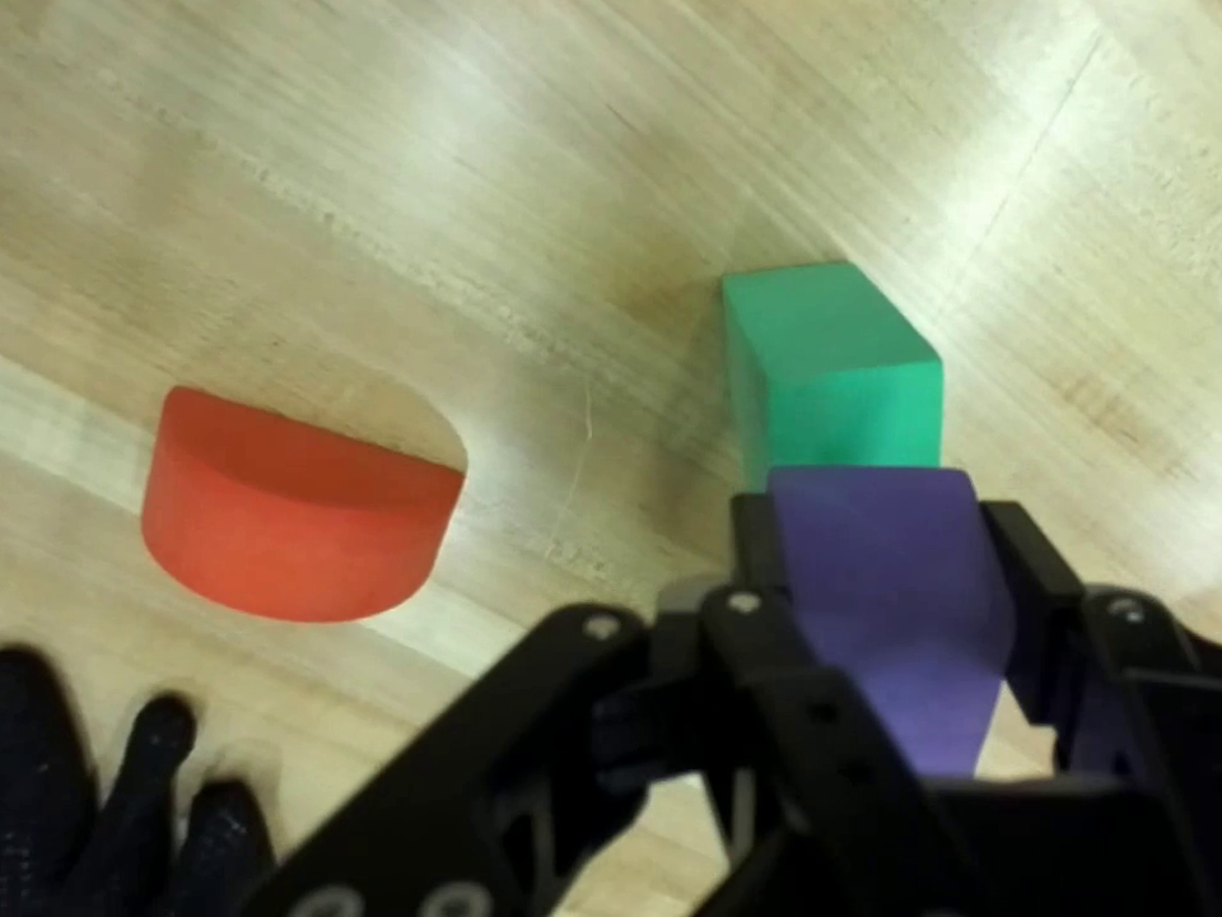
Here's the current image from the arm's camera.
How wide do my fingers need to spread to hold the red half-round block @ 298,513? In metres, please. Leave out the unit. 0.052
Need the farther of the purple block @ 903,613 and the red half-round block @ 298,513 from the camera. red half-round block
